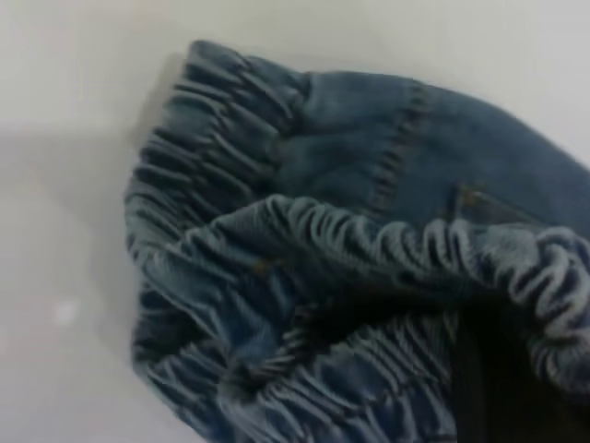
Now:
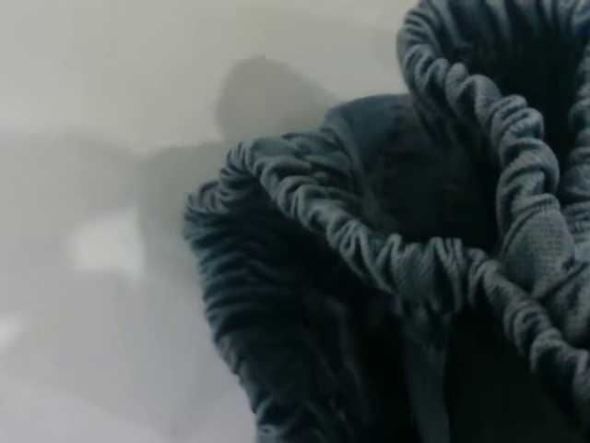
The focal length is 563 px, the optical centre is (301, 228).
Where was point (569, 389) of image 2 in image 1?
on the gripper
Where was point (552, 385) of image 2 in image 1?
on the gripper
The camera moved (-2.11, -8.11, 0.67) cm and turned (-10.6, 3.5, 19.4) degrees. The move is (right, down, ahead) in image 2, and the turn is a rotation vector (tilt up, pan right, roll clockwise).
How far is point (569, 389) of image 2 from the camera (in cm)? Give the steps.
Match in image 1: it moves with the camera, so can't triangulate
Depth ~ 9.7 cm
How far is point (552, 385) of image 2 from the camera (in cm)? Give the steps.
Match in image 1: it moves with the camera, so can't triangulate
Depth ~ 10.1 cm
